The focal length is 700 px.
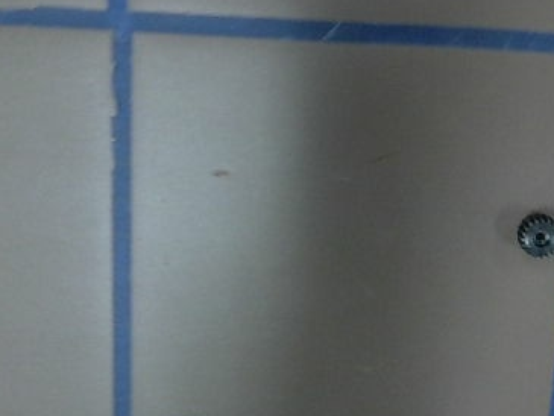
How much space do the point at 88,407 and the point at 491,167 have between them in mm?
257

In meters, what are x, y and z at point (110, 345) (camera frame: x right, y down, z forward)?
(-0.090, 0.074, 0.399)

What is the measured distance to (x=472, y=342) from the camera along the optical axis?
37.7 cm

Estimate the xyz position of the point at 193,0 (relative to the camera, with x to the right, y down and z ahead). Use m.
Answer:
(-0.040, -0.101, 0.345)

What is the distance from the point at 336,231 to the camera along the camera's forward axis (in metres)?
0.369

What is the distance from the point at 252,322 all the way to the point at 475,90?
17.1 centimetres

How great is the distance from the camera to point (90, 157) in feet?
1.220

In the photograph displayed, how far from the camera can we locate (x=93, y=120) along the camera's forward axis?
0.366 m

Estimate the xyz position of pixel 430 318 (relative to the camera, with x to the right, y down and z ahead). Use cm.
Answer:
(8.3, 6.0, 37.6)

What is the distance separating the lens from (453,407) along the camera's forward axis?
38.8cm

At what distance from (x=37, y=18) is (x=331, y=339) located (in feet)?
0.727

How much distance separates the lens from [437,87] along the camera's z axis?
1.125 feet

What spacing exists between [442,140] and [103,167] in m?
0.174

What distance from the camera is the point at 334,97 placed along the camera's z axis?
35.0cm

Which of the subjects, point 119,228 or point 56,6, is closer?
point 56,6

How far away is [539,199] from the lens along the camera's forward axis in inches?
13.87

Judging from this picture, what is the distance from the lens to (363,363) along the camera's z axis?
0.387m

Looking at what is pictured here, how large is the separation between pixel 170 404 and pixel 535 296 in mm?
209

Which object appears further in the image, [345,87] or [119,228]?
[119,228]

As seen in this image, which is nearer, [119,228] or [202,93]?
[202,93]

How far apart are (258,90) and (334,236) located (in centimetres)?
8.5
